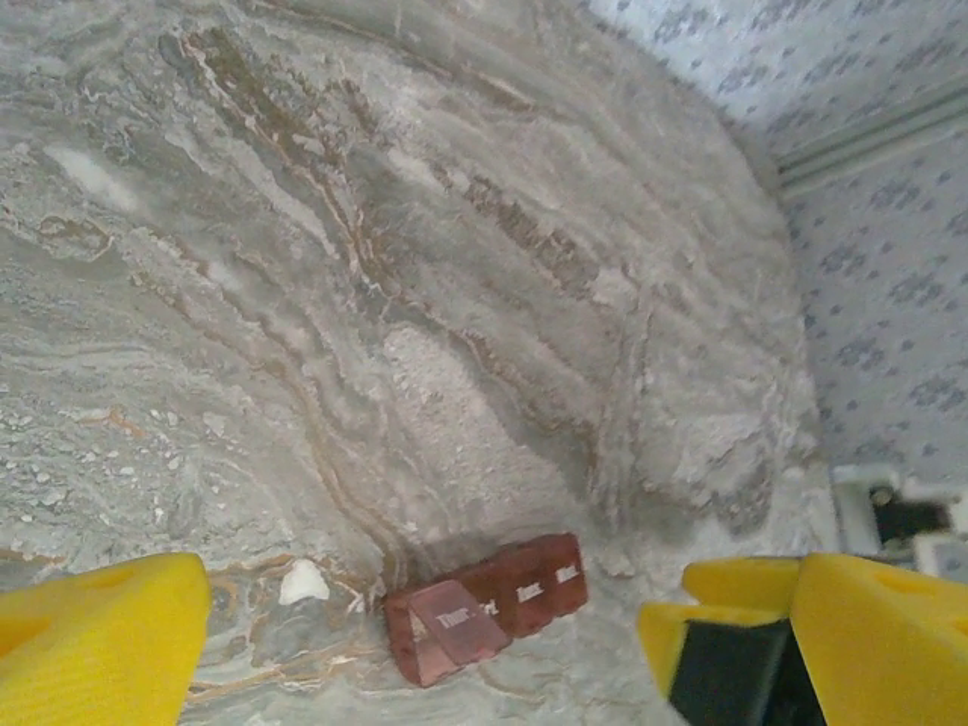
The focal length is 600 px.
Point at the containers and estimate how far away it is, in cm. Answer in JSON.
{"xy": [492, 602], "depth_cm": 28.0}
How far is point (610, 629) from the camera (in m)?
0.36
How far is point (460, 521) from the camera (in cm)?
30.6
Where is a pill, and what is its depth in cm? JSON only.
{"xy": [301, 581], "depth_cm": 24.7}
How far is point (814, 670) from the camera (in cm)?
8.9
